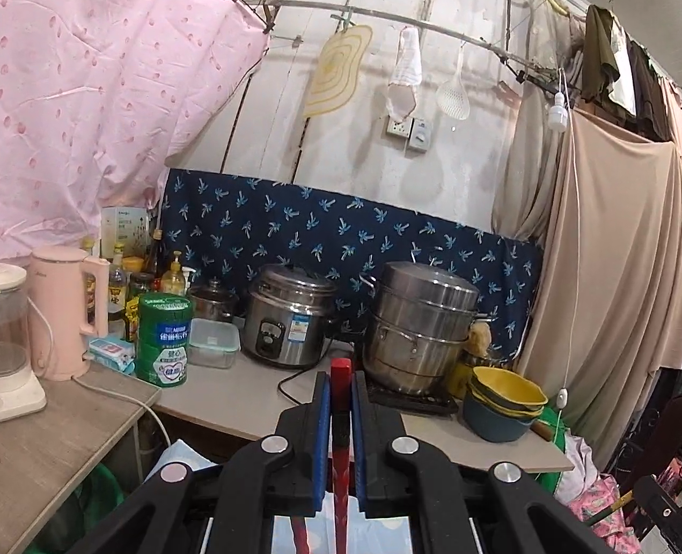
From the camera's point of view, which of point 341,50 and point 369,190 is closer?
point 341,50

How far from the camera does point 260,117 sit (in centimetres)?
114.9

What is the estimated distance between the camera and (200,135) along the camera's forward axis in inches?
44.52

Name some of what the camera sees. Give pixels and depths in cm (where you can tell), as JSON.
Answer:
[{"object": "green tin", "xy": [163, 338], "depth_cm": 59.6}, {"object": "red chopstick", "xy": [339, 504]}, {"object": "pink kettle", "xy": [63, 315], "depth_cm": 44.1}, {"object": "counter", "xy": [232, 402], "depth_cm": 65.7}, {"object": "steel steamer pot", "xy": [420, 320], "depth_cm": 77.6}, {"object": "rice cooker", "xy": [288, 315], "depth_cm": 85.0}]

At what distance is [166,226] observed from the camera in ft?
3.623

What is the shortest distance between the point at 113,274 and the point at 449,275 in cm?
92.0

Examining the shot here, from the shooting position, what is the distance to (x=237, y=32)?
0.912 m

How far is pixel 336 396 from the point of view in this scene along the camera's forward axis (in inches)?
4.54

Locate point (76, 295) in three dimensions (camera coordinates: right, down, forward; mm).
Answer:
(-489, 27, 466)

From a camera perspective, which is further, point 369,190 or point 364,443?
point 369,190

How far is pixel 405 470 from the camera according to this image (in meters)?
0.072

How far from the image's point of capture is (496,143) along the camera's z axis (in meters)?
1.196

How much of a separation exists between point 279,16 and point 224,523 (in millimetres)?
1566

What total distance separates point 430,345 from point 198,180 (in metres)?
0.946

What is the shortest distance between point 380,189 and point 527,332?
2.511ft

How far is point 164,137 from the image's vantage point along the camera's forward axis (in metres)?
0.885

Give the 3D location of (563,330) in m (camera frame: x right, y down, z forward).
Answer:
(0.817, 0.186, 1.001)
